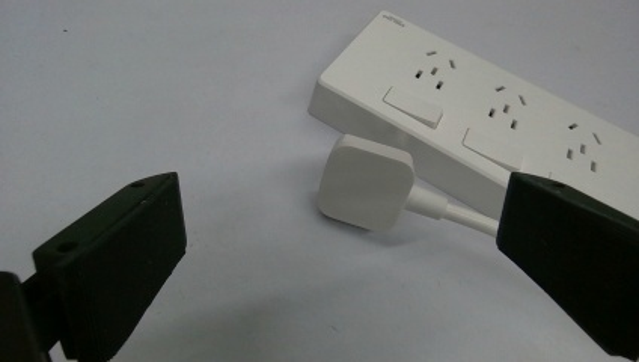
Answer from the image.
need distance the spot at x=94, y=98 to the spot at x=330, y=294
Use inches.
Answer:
6.0 in.
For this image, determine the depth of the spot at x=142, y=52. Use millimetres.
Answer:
187 mm.
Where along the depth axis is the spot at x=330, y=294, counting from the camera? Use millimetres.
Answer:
135 mm.
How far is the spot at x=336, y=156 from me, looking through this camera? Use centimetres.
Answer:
13.2 cm.
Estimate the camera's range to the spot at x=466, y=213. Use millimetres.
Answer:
137 mm.
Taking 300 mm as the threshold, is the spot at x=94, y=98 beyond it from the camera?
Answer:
Nope.
